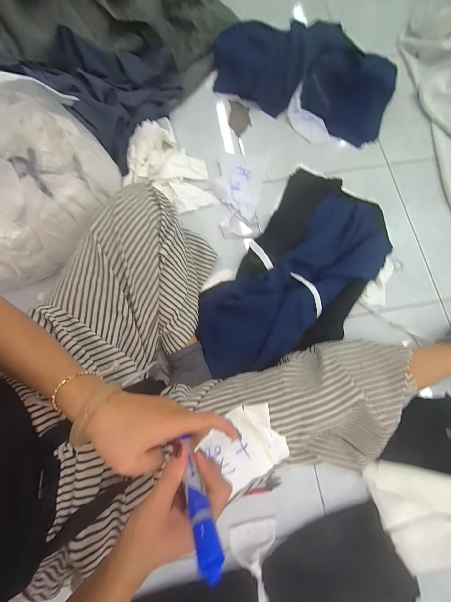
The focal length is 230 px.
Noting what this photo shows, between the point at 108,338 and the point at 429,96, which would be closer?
the point at 108,338

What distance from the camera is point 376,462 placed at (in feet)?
1.511

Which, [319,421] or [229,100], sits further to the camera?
[229,100]

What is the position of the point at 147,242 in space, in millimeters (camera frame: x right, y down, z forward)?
(-145, -108, 437)

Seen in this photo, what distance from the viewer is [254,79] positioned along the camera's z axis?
2.242 ft

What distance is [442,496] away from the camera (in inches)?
16.23

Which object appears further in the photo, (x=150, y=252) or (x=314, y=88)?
(x=314, y=88)

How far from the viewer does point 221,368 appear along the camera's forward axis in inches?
19.04

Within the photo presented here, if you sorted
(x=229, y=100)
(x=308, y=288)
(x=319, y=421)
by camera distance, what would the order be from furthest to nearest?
(x=229, y=100), (x=308, y=288), (x=319, y=421)

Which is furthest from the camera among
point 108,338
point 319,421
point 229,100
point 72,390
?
point 229,100

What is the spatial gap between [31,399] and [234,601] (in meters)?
0.503

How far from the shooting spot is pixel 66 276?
0.418 metres

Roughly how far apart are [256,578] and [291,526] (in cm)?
10.1

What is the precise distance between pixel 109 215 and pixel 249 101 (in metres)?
0.584

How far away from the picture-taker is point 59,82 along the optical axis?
55.1cm

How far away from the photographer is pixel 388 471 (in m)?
0.452

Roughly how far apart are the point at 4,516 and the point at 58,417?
22.3cm

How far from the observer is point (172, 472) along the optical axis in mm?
217

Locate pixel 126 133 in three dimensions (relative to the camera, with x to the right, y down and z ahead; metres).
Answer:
(-0.257, -0.431, 0.610)

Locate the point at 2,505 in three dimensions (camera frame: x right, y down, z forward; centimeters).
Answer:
(-34.7, 31.8, 35.6)

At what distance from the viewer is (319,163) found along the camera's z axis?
2.129 feet

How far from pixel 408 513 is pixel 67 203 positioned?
2.829ft

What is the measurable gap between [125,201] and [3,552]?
571 millimetres
